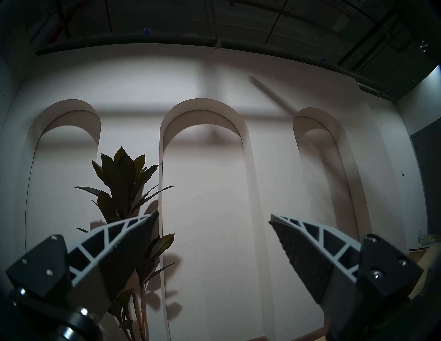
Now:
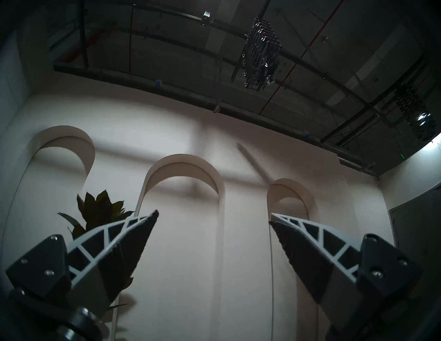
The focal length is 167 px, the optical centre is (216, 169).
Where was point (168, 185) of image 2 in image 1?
[185, 136]
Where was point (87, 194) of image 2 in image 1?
[103, 155]
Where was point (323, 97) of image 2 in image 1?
[328, 23]
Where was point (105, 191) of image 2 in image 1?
[121, 148]
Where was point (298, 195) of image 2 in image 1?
[324, 125]
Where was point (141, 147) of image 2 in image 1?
[147, 101]
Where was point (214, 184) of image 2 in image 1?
[234, 126]
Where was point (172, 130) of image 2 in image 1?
[175, 76]
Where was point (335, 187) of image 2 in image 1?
[360, 112]
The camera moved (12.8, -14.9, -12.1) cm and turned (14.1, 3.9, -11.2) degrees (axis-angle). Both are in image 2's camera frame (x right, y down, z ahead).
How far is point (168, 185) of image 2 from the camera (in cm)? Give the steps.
In image 1: (185, 136)
Lens distortion: small
With the camera's turn undone = (185, 136) rotated by (-14.1, -3.9, 11.2) degrees = (177, 171)
Disparity in y = 171 - 185 = -14 px
Pixels from centre = 171 - 169 = 2 px
Depth = (focal length × move down - pixels from centre × move ahead) / disparity = (167 × (-14.9) - 2 × (-12.1)) / (-14) = (-2488.3 - (-24.2)) / (-14) = -2464.1 / (-14) = 176.0 cm
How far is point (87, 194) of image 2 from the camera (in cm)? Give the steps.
In image 1: (103, 155)
Lens distortion: too large to triangulate
Depth ≈ 95.8 cm
